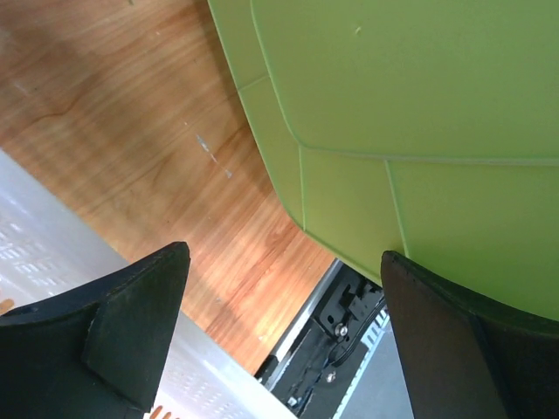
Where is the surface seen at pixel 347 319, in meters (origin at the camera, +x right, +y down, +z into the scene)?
(0.067, 0.116, 0.367)

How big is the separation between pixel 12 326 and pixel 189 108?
0.728 feet

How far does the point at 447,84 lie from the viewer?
0.10 meters

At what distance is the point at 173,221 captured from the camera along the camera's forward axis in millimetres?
249

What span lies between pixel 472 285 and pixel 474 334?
0.05m

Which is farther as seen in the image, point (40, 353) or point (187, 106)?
point (187, 106)

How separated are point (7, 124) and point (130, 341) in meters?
0.17

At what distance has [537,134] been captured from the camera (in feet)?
0.26

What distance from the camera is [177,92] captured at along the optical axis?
247mm

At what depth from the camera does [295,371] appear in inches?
13.03

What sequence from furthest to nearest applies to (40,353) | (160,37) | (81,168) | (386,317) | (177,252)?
(386,317)
(160,37)
(81,168)
(177,252)
(40,353)

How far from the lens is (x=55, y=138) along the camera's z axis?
20.2 cm

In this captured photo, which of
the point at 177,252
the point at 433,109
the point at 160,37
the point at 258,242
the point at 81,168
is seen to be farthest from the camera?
the point at 258,242

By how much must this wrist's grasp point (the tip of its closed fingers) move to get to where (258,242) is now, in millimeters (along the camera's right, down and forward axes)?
(-22, 7, 148)

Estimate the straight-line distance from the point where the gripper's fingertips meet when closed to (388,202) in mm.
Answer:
50

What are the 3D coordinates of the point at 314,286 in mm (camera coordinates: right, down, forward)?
(30, 75, 344)

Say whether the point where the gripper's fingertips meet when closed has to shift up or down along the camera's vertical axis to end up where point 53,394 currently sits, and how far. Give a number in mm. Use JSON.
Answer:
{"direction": "down", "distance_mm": 18}

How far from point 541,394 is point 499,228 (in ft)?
0.17

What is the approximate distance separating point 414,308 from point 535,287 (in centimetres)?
3.4

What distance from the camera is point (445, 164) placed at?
4.22 inches

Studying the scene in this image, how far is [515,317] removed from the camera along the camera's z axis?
0.252 ft

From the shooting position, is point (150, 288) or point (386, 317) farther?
point (386, 317)

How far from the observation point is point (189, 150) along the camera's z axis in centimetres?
25.5

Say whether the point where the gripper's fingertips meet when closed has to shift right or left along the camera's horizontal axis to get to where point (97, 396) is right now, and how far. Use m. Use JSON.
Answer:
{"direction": "left", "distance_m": 0.044}

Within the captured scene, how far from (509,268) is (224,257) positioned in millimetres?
212

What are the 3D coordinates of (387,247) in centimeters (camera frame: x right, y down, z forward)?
(4.5, 1.5, 14.9)

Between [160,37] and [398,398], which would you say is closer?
[160,37]
